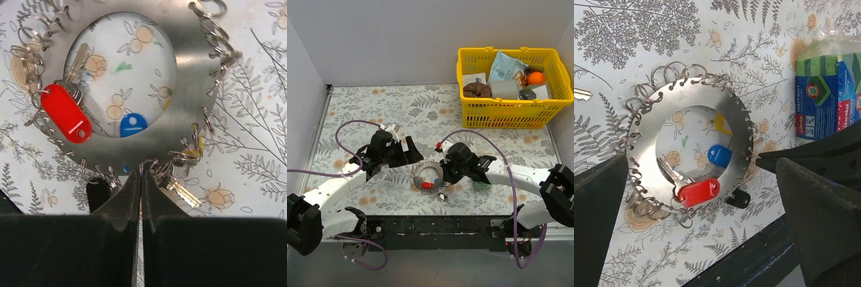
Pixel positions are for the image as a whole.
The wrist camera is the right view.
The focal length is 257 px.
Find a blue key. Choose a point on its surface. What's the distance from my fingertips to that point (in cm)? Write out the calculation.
Where the fingertips would meet: at (700, 163), depth ≈ 14.9 cm
Blue key: at (720, 155), depth ≈ 28.8 cm
Forward = object depth - fingertip depth = 28.8 - 14.9 = 13.9 cm
Right of the fingertips ≈ 2.1 cm
Down from the fingertips ≈ 0.8 cm
Total distance = √(forward² + right² + down²) = √(13.9² + 2.1² + 0.8²) = 14.1 cm
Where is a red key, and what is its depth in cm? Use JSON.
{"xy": [698, 191], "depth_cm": 26.3}
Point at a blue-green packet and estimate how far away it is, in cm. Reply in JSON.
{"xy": [826, 85], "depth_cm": 32.7}
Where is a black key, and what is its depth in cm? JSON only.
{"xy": [737, 199], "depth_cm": 31.9}
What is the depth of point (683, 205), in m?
0.260
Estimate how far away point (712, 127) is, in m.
0.286
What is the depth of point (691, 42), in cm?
25.3
